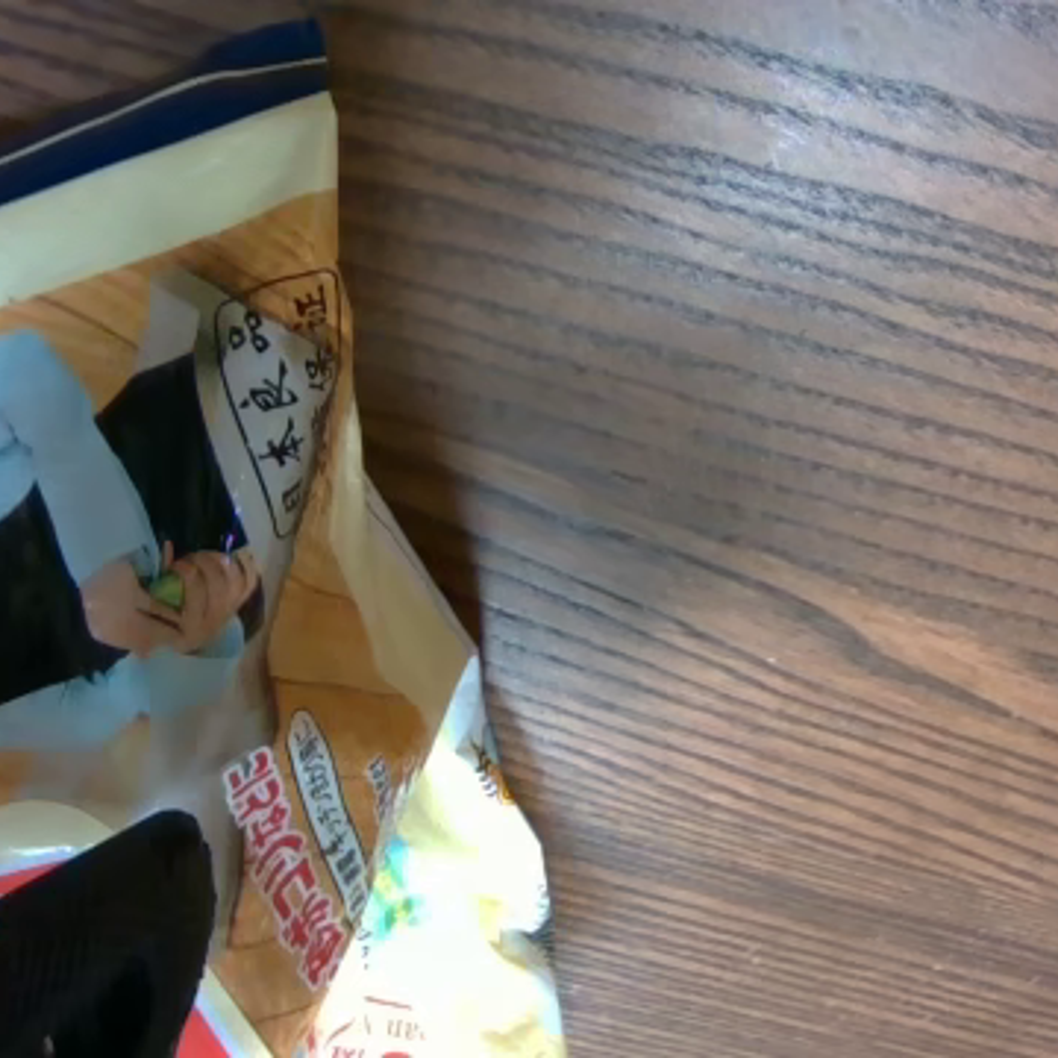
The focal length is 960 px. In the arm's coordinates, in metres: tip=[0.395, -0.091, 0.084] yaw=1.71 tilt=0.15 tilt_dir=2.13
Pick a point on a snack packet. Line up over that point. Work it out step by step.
Snack packet: pixel (89, 618)
Where the gripper would land: (599, 524)
Offset right in the image ~ -0.059 m
Offset up in the image ~ 0.019 m (as if seen from straight overhead; perspective puts the point's pixel below the landing spot)
Image right, in the arm's axes = (cos(yaw), sin(yaw)) = (cos(1.71), sin(1.71)) = (-0.139, 0.990)
Image up, in the arm's axes = (-sin(yaw), cos(yaw)) = (-0.990, -0.139)
Move = offset right * image right + offset up * image up = -0.059 * (-0.139, 0.990) + 0.019 * (-0.990, -0.139) = (-0.011, -0.061) m
Target = tip + move = (0.395, -0.091) + (-0.011, -0.061) = (0.384, -0.152) m
Length of the move = sqrt((-0.011)**2 + (-0.061)**2) = 0.062 m
Lined up to begin with (within 0.02 m)? 0.062 >= 0.02, so no
